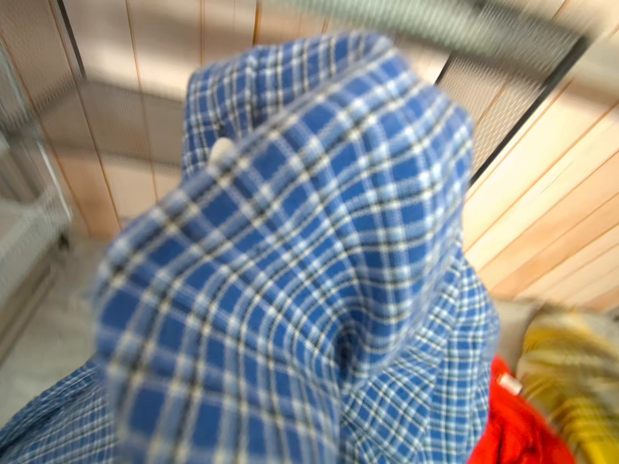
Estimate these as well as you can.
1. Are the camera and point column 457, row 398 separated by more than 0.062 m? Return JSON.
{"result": true}
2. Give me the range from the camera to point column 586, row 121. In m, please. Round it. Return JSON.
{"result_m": 0.35}
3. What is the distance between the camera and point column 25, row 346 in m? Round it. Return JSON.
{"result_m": 0.28}
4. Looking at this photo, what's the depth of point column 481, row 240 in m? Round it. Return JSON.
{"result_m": 0.49}
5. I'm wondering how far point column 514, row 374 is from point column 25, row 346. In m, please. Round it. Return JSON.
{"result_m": 0.73}
